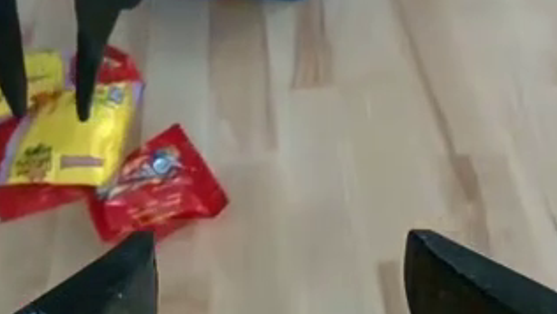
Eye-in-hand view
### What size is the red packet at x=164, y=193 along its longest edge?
About 7.4 centimeters

